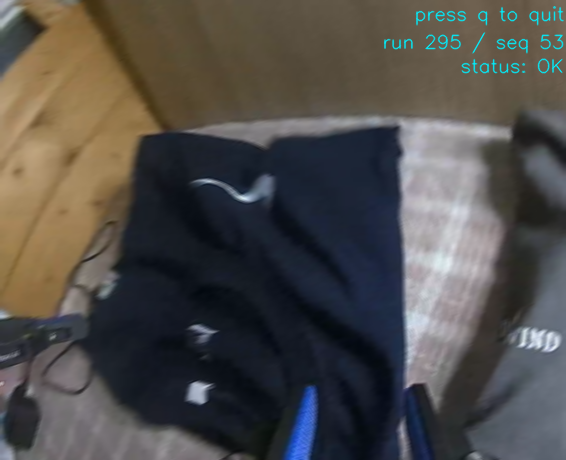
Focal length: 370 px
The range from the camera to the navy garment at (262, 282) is 21.1 cm.
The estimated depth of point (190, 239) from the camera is 26.2 cm.
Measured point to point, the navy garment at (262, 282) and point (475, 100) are 21.8 cm apart.
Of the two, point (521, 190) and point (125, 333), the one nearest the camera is point (521, 190).
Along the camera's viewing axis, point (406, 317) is 18.0 cm out.
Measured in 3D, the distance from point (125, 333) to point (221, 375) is 9.6 cm.
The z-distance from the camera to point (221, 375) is 20.1 cm.
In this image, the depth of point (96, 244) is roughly 43.9 cm.
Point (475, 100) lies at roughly 25.5 cm from the camera.
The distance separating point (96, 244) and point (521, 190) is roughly 46.4 cm.
